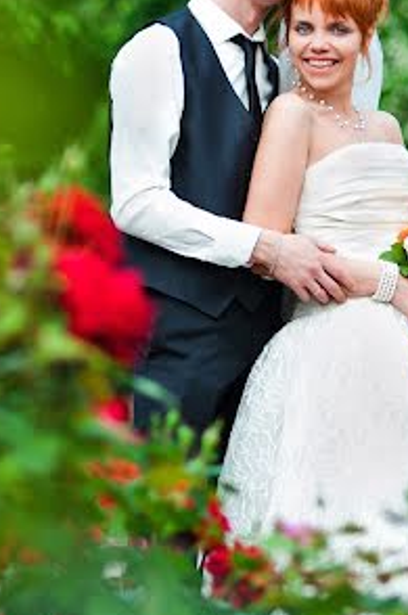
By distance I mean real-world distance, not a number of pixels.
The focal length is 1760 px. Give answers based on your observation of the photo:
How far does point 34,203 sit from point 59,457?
0.28 meters

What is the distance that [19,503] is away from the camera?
1.84 meters

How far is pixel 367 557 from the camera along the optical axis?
2.25 meters

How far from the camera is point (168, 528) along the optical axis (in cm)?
226

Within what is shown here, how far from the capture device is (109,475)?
220cm

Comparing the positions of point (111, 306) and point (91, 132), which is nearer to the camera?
point (91, 132)

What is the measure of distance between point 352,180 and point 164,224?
0.54 meters

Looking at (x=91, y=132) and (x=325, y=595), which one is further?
(x=325, y=595)

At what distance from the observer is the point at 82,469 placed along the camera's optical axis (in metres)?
2.04

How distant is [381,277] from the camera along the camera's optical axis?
13.6 feet

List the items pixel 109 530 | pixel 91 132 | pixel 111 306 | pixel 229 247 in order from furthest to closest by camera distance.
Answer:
pixel 229 247 → pixel 109 530 → pixel 111 306 → pixel 91 132

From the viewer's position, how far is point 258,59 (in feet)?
14.2

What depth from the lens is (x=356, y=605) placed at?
7.30 feet

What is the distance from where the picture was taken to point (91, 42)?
1042 mm

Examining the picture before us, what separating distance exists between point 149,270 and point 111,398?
2.13m

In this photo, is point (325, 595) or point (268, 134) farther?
point (268, 134)

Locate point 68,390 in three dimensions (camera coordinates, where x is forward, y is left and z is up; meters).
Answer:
(1.92, 0.15, -0.09)

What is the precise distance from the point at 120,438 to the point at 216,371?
7.20 feet

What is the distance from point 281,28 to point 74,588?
8.77 ft

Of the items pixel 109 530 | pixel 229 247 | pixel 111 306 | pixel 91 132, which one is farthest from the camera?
pixel 229 247

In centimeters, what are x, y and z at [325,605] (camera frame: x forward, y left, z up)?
(222, -15, -38)

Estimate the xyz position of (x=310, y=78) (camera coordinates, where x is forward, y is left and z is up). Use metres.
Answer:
(4.19, -0.25, 0.55)

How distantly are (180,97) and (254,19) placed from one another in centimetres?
33
